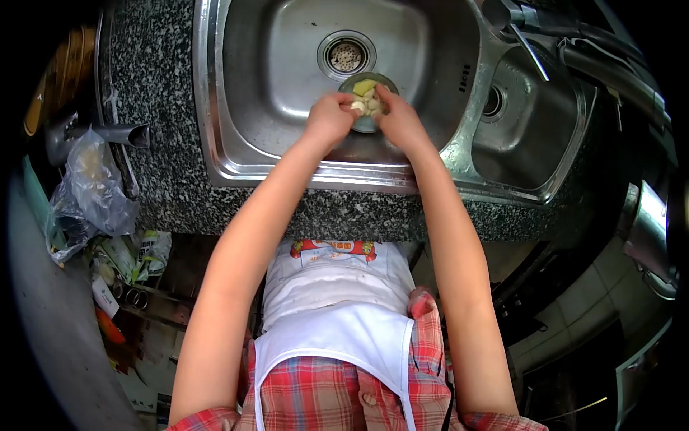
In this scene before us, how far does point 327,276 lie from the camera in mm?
394

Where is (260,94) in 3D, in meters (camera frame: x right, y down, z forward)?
(-0.159, -0.233, 0.328)

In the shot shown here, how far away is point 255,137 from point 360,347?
30.3 centimetres

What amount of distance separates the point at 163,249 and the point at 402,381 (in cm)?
109.7

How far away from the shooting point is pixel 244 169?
285 mm

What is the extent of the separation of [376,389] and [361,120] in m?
0.400

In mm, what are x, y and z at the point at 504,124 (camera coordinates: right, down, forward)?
(392, -249, 414)

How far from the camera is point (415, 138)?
0.269 m

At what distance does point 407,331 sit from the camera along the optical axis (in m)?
0.230

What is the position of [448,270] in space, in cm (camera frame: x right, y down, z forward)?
(12.6, 5.8, 25.4)

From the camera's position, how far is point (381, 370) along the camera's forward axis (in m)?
0.159

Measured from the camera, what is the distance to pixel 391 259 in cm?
46.1

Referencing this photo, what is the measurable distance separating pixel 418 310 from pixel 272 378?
0.697ft

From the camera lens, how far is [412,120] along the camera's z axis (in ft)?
0.898

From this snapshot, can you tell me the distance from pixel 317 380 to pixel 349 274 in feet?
0.825

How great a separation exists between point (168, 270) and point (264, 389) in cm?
92.7

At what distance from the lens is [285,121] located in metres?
0.370

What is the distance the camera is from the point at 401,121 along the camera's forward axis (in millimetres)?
276
